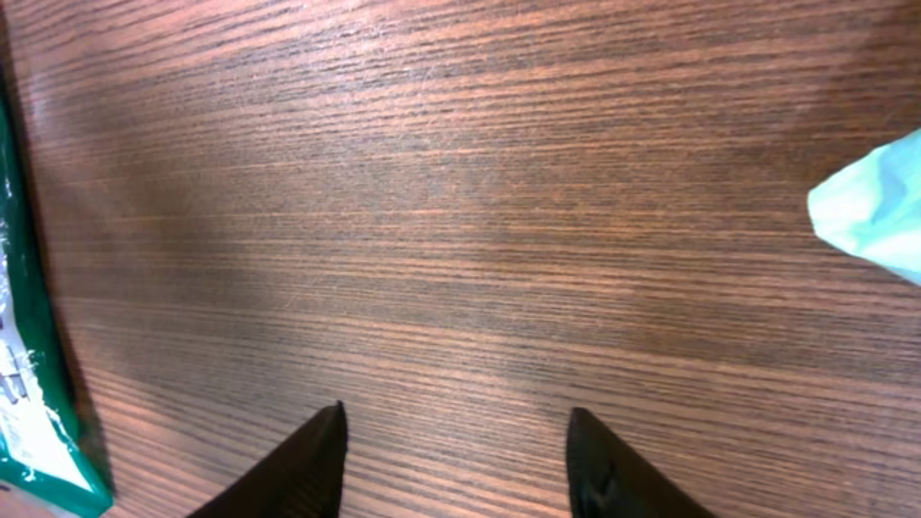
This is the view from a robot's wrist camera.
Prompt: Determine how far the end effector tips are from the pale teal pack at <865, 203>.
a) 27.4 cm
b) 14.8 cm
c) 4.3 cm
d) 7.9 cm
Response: d

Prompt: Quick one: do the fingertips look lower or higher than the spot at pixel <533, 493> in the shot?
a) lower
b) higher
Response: b

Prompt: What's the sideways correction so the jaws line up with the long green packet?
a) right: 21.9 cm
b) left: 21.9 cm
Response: b

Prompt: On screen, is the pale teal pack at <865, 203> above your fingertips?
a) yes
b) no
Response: a

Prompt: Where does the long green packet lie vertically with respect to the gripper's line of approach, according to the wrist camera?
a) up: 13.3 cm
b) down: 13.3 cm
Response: b

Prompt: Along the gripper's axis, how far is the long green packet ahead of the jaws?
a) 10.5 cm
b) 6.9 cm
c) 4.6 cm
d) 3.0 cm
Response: a

